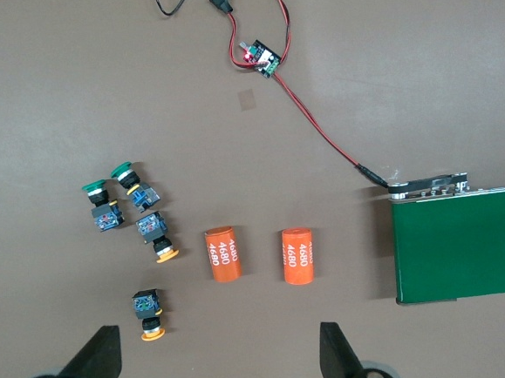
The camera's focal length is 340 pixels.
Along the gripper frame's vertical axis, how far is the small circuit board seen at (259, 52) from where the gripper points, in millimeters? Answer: up 258 mm
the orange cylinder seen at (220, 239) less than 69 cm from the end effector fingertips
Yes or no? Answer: yes
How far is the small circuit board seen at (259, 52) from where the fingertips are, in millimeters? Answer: 446 mm
